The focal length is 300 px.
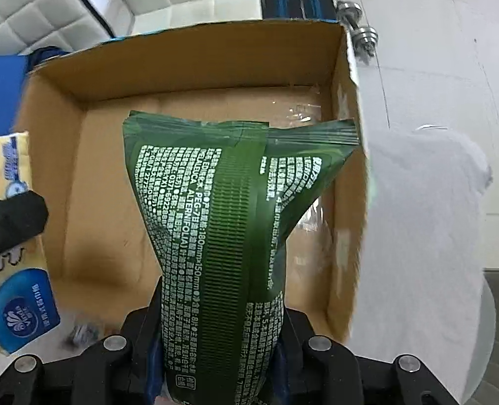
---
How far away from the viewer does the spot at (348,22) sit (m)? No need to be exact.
1.07
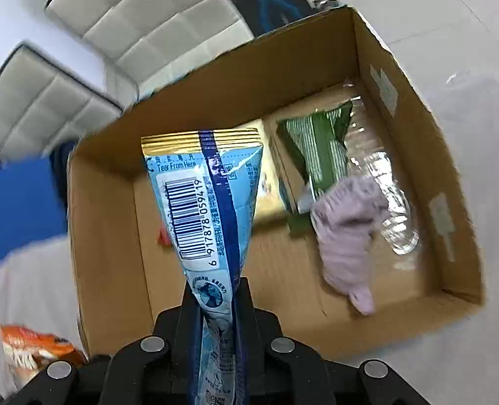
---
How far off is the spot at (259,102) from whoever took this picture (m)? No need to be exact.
0.29
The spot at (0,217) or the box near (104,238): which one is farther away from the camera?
spot at (0,217)
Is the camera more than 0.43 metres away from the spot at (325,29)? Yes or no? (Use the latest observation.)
No.
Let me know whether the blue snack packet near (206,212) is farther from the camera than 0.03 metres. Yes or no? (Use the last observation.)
Yes.
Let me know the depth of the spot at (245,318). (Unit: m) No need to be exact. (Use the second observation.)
0.09
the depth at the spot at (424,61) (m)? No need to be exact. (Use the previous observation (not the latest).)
1.05
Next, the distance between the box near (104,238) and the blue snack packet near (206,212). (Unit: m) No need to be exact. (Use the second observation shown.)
0.27
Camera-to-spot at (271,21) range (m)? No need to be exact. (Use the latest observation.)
1.07
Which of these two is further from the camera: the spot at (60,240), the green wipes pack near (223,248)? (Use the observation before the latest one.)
spot at (60,240)
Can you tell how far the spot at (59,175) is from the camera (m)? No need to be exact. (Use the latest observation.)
0.78
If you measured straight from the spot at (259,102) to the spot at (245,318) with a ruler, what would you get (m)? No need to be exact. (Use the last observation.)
0.24
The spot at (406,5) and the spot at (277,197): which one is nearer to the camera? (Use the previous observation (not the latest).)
spot at (277,197)
